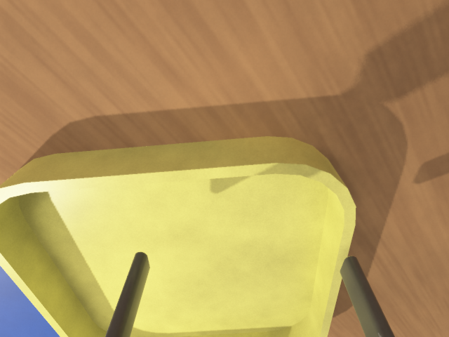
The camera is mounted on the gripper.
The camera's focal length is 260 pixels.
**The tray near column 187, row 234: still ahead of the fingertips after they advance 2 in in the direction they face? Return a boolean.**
False

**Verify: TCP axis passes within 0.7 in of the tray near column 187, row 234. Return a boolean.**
False

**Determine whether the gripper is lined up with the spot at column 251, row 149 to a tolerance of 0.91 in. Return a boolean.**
False

